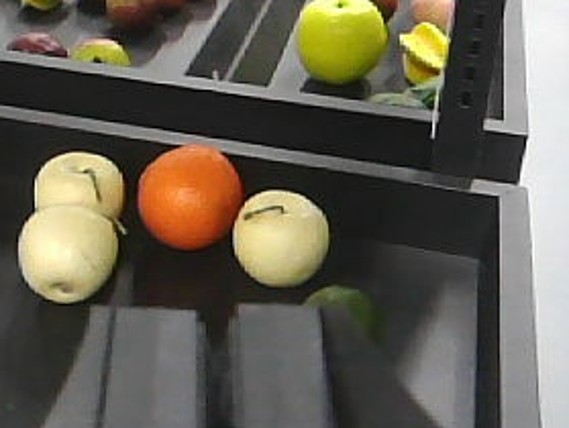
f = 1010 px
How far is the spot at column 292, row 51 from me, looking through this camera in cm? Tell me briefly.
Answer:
128.8 cm from the camera.
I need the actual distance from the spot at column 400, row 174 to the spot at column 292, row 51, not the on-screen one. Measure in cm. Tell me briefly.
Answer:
I'd say 40.9 cm.
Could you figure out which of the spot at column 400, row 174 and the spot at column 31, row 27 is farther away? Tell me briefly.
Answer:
The spot at column 31, row 27 is further away.
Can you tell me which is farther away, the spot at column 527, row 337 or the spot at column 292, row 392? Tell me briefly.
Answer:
The spot at column 527, row 337.
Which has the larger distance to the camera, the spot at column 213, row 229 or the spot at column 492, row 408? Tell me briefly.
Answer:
The spot at column 213, row 229 is farther.
